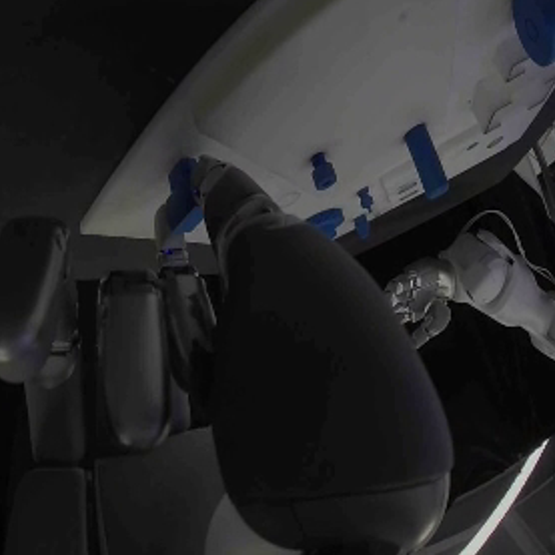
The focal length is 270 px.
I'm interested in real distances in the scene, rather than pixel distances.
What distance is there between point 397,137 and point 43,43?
0.19m

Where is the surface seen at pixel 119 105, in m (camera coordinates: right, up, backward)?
(-0.066, 0.059, -0.092)

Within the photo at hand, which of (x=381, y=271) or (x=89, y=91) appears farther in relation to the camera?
(x=381, y=271)

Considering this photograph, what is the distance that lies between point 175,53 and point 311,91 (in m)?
0.06

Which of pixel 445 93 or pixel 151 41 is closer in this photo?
pixel 151 41

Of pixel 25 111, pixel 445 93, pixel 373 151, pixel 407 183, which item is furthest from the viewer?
pixel 407 183

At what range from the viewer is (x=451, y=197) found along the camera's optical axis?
0.52m

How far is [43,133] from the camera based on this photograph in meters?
0.08

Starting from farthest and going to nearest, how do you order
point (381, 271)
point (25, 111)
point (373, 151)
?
point (381, 271)
point (373, 151)
point (25, 111)

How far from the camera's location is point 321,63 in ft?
0.29

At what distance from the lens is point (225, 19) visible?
0.262 feet

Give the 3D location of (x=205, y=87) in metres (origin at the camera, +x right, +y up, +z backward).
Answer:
(-0.027, 0.061, -0.094)

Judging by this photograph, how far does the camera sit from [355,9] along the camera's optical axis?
7.2 centimetres

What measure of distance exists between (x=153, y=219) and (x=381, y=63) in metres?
0.16

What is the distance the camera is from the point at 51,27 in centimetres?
5.0

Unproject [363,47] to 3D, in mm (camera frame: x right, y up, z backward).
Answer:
(36, 70, -88)

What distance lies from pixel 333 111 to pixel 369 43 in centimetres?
3.4

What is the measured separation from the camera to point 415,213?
545 mm

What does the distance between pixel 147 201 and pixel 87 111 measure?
0.07m

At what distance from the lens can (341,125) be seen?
0.13 meters

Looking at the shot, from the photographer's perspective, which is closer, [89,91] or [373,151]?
[89,91]

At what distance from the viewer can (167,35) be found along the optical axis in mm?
76

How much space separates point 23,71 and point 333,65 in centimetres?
11.7
